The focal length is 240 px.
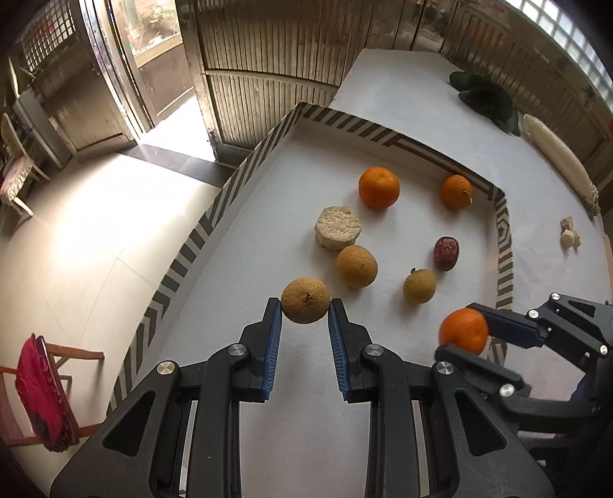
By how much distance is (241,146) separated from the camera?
1.096 metres

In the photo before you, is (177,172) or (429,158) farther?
(177,172)

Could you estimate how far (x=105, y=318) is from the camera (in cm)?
83.5

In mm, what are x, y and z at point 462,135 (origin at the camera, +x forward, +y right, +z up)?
(254, 228, 167)

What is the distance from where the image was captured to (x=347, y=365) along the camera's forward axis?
7.5 cm

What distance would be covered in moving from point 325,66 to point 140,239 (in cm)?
114.5

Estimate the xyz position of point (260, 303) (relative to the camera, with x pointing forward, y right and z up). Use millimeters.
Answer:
(153, -29, -35)

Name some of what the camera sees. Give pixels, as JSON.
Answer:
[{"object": "open doorway", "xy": [153, 50]}, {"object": "floor", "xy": [95, 214]}]

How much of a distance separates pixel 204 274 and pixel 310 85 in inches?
30.25

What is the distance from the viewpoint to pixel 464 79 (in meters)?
0.291

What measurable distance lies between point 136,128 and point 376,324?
1.899 m

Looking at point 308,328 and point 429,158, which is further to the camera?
point 429,158

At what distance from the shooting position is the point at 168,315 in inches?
5.22

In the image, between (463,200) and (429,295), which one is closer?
(429,295)

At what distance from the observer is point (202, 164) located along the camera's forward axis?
4.014 ft

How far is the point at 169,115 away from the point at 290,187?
1.948m

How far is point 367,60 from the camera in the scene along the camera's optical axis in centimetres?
34.0

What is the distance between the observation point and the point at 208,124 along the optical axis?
1.004 m
